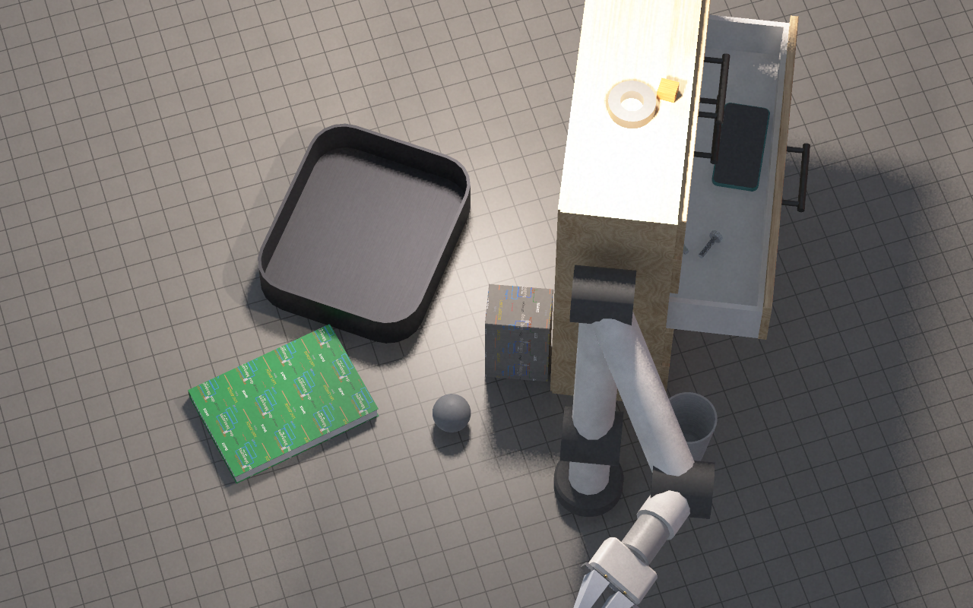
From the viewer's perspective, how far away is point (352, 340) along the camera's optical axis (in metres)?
4.60

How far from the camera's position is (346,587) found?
441.4cm

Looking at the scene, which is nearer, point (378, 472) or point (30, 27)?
point (378, 472)

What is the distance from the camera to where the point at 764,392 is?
4561 millimetres

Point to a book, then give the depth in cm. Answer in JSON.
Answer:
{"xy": [283, 403], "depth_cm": 452.5}

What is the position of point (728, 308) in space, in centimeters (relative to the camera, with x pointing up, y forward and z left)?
(-0.7, 428.8, -33.8)

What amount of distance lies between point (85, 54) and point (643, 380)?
3.958 feet

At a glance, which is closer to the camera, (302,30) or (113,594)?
(113,594)

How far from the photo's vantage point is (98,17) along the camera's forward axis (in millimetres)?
4871

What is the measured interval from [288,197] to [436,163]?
0.24 metres

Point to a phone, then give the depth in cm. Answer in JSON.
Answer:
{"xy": [741, 147], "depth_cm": 448.9}

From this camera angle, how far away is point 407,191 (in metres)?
4.72

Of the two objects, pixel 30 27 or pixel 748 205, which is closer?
pixel 748 205

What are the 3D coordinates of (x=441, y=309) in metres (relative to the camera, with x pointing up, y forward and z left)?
(-0.009, 4.626, 0.068)

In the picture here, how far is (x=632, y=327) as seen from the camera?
4.13 metres

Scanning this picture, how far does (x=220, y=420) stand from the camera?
4.51 m

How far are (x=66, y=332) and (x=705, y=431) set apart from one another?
3.172ft

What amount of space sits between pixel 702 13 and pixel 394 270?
0.70 m

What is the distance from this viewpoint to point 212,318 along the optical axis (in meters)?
4.62
